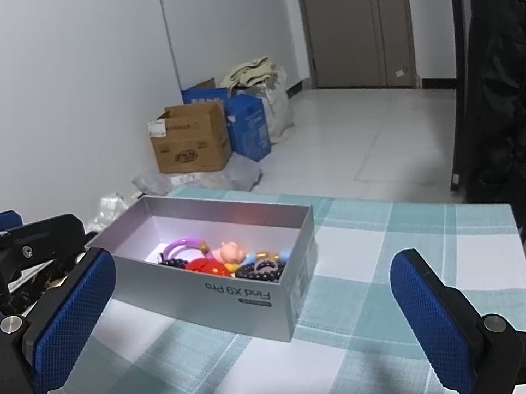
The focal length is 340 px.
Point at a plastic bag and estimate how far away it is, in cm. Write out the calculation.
Pixel: (240, 175)
Endpoints: (135, 177), (261, 171)
Apparent size = √((261 - 135)² + (177 - 171)²) = 126 px
Actual size ≈ 49.1 cm
Depth = focal length · actual size / apparent size = 340 · 49.1 / 126 = 132.5 cm
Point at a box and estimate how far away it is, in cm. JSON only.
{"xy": [265, 310], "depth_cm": 20.8}
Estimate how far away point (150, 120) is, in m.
1.309
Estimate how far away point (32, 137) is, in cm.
87.1
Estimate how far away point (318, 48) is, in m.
2.509
